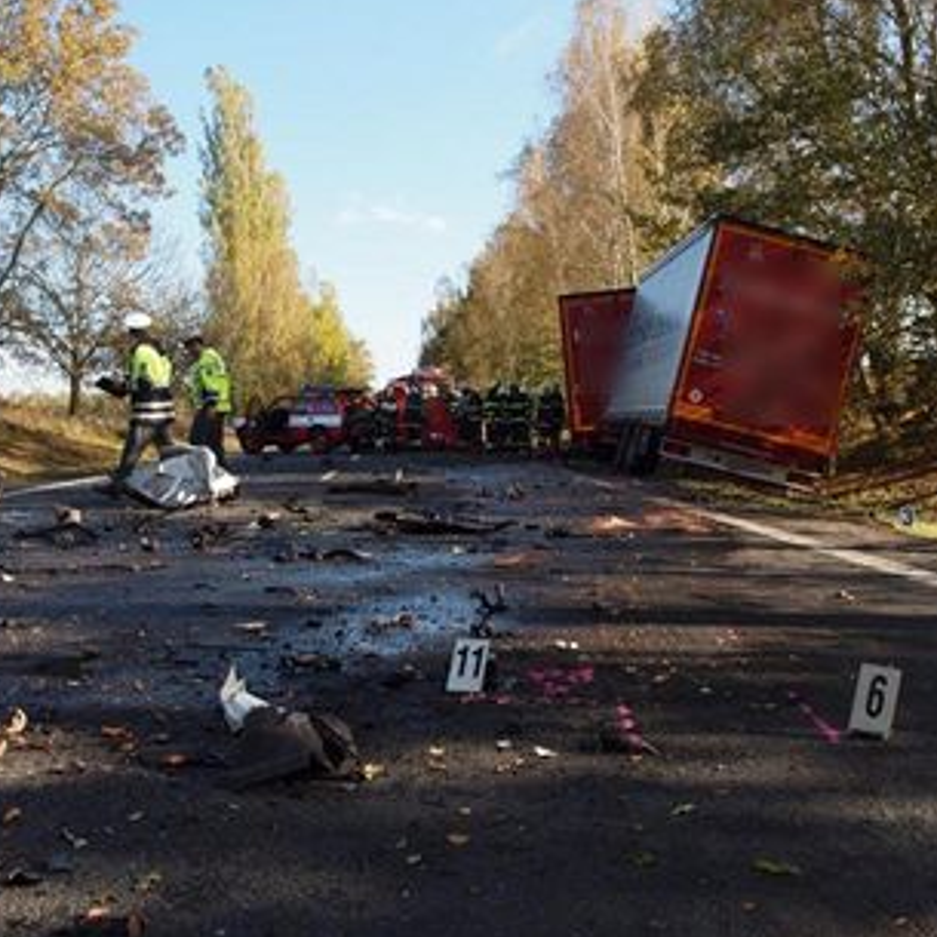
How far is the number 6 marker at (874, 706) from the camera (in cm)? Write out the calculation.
Edges: (880, 664), (867, 737)
True size across the line of sight ≈ 25.7 cm
Size in the image = sqrt((880 - 867)^2 + (737 - 664)^2) = 74 px
Focal length ≈ 1440 px
Depth = focal length * true size / size in the image = 1440 * 25.7 / 74 = 500.1 cm
